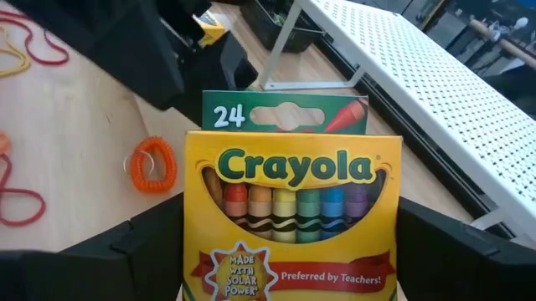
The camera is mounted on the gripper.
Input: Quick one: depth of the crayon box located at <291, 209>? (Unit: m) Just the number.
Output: 0.083
